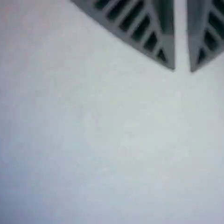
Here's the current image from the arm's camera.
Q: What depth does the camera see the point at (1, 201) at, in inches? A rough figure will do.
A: approx. 7in
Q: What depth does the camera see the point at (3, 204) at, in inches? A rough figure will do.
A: approx. 7in
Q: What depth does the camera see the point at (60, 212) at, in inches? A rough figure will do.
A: approx. 7in
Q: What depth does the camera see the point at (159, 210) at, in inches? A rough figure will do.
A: approx. 7in
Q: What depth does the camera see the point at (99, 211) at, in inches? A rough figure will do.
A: approx. 7in
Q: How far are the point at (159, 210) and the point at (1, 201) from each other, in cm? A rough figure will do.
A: approx. 14cm
